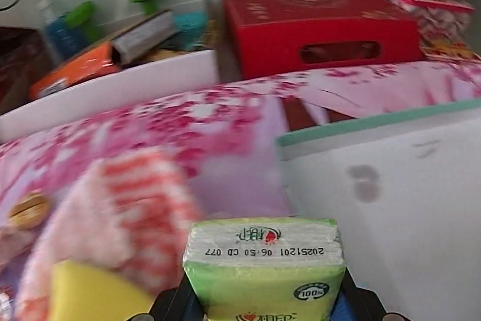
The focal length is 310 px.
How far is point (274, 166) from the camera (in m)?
0.29
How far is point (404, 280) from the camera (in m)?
0.20
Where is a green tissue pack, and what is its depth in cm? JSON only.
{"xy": [266, 280], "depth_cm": 8.8}
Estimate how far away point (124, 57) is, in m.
0.36
